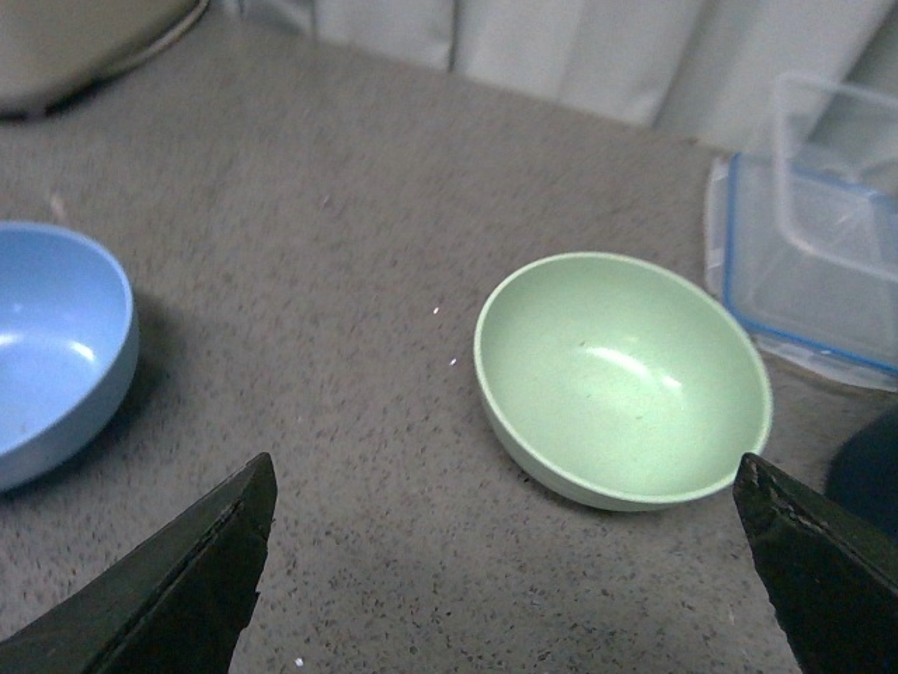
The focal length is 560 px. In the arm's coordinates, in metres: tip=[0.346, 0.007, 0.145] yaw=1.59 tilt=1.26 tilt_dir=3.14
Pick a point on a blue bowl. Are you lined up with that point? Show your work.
Blue bowl: pixel (66, 301)
Going straight down, the gripper lands at: (429, 670)
Gap right in the image ≈ -0.195 m
Gap up in the image ≈ 0.154 m
Image right, in the arm's axes = (cos(yaw), sin(yaw)) = (cos(1.59), sin(1.59)) = (-0.019, 1.000)
Image up, in the arm's axes = (-sin(yaw), cos(yaw)) = (-1.000, -0.019)
Move = gap right × image right + gap up × image up = -0.195 × (-0.019, 1.000) + 0.154 × (-1.000, -0.019) = (-0.150, -0.198) m
Target = tip + move = (0.346, 0.007) + (-0.150, -0.198) = (0.196, -0.191) m
Length of the move = √((-0.150)² + (-0.198)²) = 0.248 m
Lined up (within 0.02 m)? 0.248 ≥ 0.02, so no
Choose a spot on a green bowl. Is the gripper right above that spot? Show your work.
Green bowl: pixel (625, 386)
Going straight down, the gripper lands at: (429, 670)
Gap right in the image ≈ 0.101 m
Gap up in the image ≈ 0.138 m
Image right, in the arm's axes = (cos(yaw), sin(yaw)) = (cos(1.59), sin(1.59)) = (-0.019, 1.000)
Image up, in the arm's axes = (-sin(yaw), cos(yaw)) = (-1.000, -0.019)
Move = gap right × image right + gap up × image up = 0.101 × (-0.019, 1.000) + 0.138 × (-1.000, -0.019) = (-0.140, 0.098) m
Target = tip + move = (0.346, 0.007) + (-0.140, 0.098) = (0.206, 0.105) m
Length of the move = √((-0.140)² + 0.098²) = 0.171 m
Lined up (within 0.02 m)? 0.171 ≥ 0.02, so no
